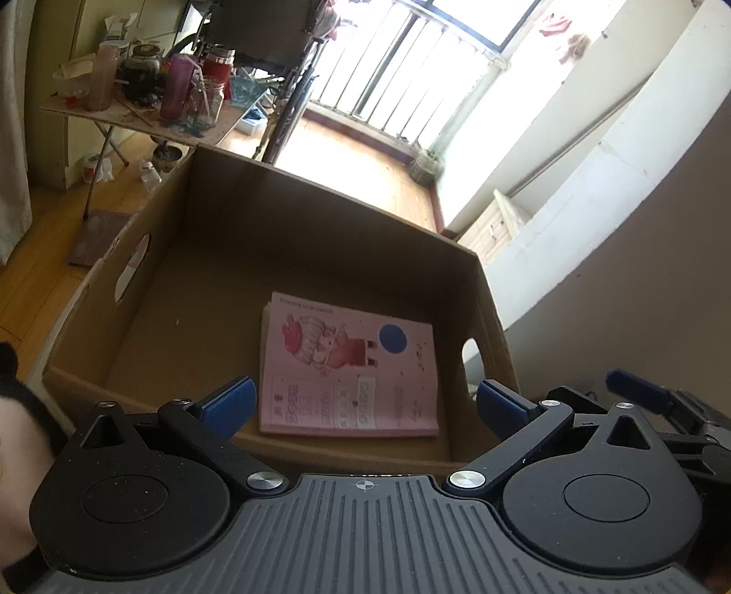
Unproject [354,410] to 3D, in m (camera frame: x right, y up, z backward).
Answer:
(-0.009, -0.109, -0.326)

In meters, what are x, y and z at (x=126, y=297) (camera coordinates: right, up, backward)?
(-0.213, 0.001, -0.255)

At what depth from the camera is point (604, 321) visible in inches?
28.84

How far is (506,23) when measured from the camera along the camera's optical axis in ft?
4.316

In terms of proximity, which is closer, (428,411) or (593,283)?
(428,411)

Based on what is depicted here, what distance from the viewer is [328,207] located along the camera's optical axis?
37.6 cm

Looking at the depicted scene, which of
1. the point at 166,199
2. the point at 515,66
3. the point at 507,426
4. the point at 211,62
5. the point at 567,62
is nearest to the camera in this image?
the point at 507,426

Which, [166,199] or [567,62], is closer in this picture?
[166,199]

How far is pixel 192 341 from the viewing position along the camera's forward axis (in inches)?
11.90

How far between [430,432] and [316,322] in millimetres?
171

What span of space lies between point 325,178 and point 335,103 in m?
0.681

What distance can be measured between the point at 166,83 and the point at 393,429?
0.853m

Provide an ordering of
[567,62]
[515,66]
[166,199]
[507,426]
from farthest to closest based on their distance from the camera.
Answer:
[515,66], [567,62], [166,199], [507,426]

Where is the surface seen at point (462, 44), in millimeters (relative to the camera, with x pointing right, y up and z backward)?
(558, 1445, -1491)

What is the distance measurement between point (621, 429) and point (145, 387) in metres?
0.326

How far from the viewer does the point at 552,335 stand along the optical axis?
0.810 meters

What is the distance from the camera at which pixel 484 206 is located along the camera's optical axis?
1.555m

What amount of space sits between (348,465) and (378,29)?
2.077m

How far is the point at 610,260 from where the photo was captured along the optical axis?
617mm

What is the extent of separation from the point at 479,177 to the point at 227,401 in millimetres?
1650

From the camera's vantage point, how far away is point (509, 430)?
0.104 metres

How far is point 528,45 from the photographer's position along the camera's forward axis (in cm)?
128.4

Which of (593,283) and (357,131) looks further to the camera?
(357,131)
